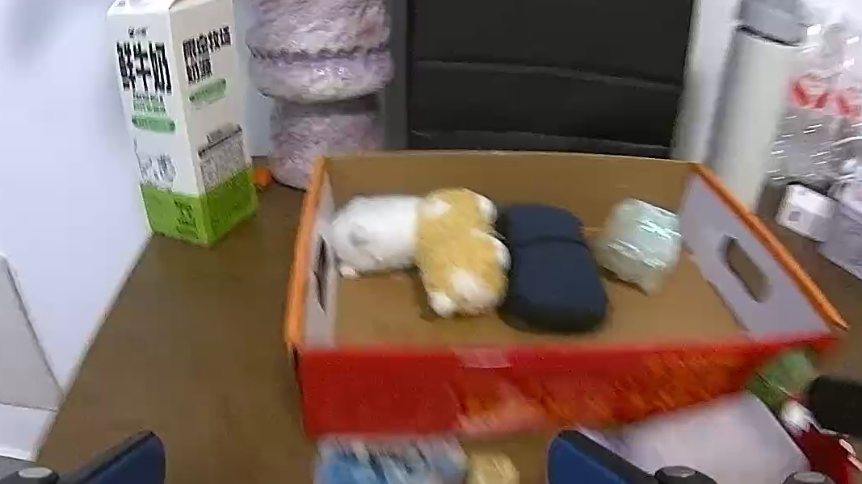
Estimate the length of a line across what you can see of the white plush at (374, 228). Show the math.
True span ≈ 5.5 cm
Edges: (373, 196), (376, 271)
Span in pixels = √((376 − 373)² + (271 − 196)²) = 75 px
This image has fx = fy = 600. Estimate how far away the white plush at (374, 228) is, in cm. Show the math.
Distance = focal length × true span / span in pixels = 600 × 5.5 / 75 = 44.0 cm
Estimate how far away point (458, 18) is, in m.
0.466
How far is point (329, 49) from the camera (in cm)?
47.0
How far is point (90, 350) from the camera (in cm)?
39.4
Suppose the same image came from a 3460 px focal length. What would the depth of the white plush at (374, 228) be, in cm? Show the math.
Distance = focal length × true span / span in pixels = 3460 × 5.5 / 75 = 253.7 cm
